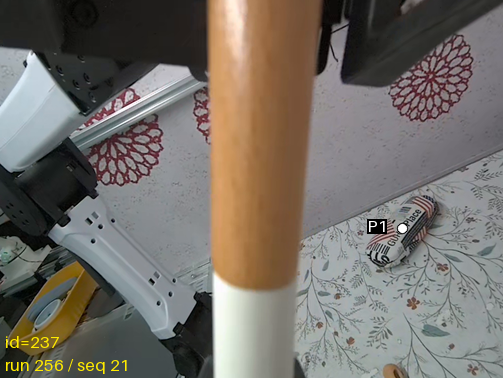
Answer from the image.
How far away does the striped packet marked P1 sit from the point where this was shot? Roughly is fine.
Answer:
57cm
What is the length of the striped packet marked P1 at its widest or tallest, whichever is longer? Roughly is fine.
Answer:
16cm
